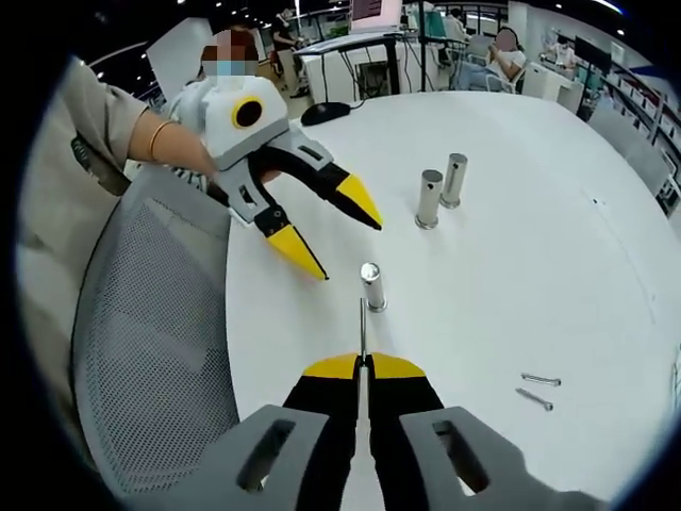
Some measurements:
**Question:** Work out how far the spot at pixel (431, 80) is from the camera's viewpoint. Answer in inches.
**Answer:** Somewhere near 60.2 inches.

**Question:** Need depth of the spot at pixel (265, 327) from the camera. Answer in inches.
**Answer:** 7.9 inches, roughly.

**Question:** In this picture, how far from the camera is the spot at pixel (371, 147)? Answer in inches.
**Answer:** Estimated at 13.1 inches.

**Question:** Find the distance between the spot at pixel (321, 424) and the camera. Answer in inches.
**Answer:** 1.9 inches.

